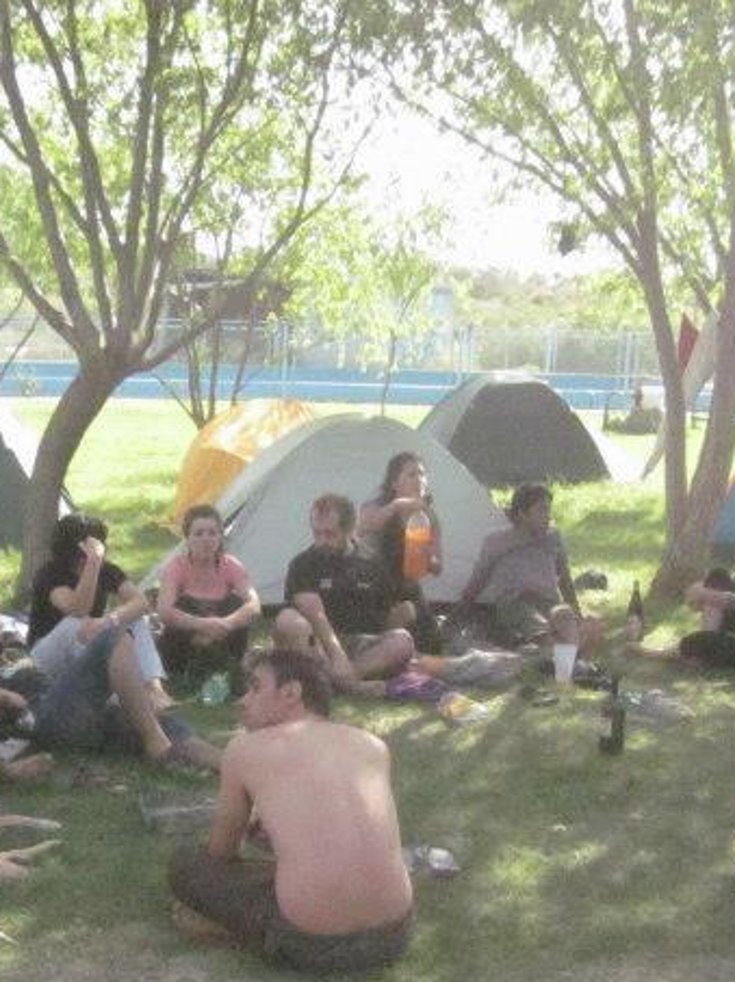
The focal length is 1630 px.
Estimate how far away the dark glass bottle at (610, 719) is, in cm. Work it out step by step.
Endpoints: (619, 675), (610, 756)
Actual size ≈ 32.7 cm
Apparent size = sqrt((619 - 610)^2 + (756 - 675)^2) = 81 px
Distance = focal length * actual size / apparent size = 1630 * 32.7 / 81 = 658.0 cm
